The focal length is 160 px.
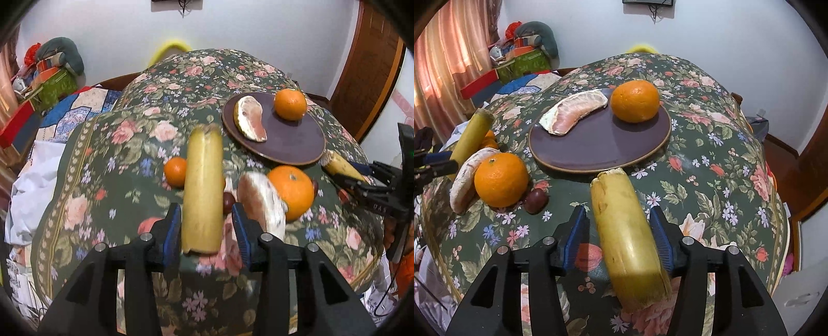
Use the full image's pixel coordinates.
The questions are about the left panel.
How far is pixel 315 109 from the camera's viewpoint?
330 mm

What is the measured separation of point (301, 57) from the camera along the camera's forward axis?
4.071 feet

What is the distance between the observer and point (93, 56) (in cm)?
88.9

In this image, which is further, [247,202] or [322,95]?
[322,95]

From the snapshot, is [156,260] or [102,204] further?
[102,204]

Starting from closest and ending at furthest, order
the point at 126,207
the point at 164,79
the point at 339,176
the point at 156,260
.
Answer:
the point at 156,260
the point at 126,207
the point at 339,176
the point at 164,79

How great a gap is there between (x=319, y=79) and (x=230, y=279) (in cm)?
237.5

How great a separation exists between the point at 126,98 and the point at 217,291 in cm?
52.6

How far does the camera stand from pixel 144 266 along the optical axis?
2.16 inches

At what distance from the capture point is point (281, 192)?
13.9 cm

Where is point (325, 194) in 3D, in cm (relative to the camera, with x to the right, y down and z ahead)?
(16.6, 3.9, 17.7)

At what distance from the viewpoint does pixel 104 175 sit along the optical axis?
187mm

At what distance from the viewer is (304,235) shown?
14.1 cm

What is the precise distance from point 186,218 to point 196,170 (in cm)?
4.1

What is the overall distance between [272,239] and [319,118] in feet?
1.22

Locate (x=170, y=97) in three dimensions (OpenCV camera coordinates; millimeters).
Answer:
(-98, -181, 383)

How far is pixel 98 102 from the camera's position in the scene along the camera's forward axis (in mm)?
628
